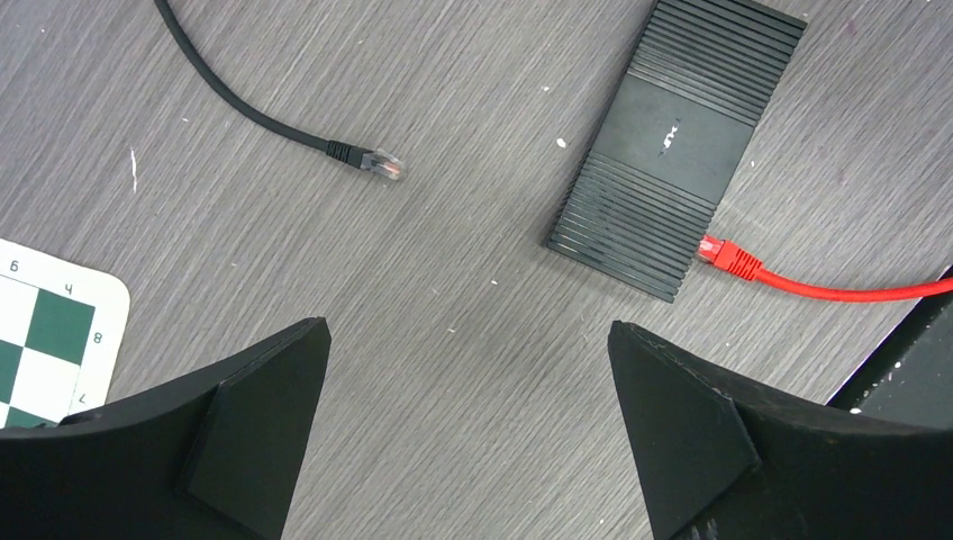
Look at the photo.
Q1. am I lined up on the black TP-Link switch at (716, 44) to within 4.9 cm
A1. nope

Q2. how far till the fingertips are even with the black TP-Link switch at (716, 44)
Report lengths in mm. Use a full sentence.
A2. To be level with the black TP-Link switch at (716, 44), the gripper must still advance 137 mm.

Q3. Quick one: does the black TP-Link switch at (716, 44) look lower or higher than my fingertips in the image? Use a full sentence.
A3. In the image, the black TP-Link switch at (716, 44) appears higher than the fingertips.

